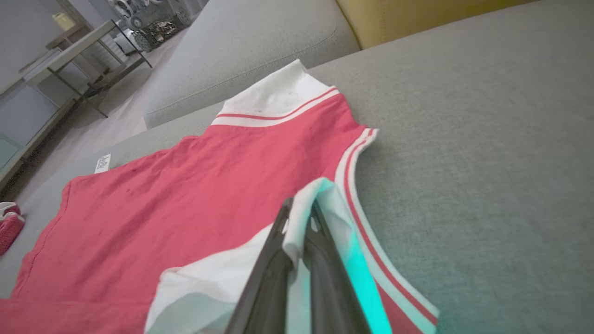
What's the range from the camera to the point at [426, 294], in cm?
12.5
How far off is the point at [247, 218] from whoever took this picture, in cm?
17.9
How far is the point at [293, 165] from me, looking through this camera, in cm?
18.2
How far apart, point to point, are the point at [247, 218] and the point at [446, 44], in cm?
28.7
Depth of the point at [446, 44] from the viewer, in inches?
9.9
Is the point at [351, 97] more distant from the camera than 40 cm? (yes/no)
No
